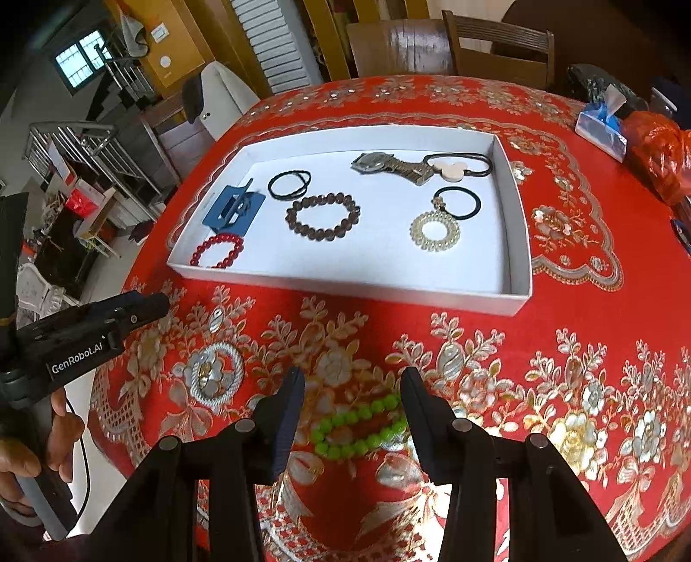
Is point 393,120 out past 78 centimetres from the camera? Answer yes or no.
no
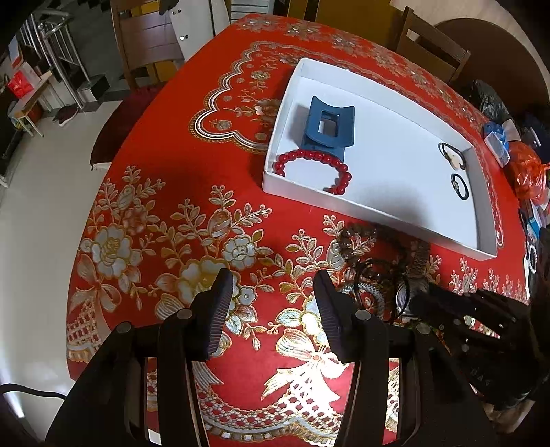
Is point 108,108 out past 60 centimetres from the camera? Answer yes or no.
yes
